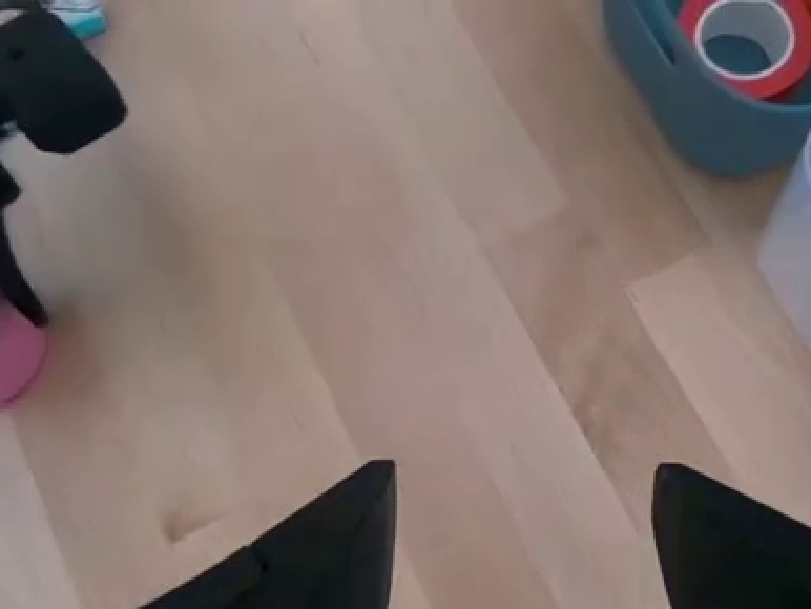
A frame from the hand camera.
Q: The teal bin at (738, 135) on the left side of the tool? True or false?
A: False
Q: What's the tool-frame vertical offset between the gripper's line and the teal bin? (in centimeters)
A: Up: 5.0 cm
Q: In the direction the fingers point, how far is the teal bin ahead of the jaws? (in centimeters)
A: Around 18.5 cm
